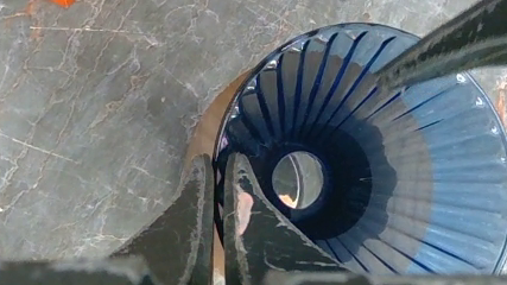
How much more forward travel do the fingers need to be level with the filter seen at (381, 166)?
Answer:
24mm
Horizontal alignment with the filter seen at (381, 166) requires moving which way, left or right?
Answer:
right
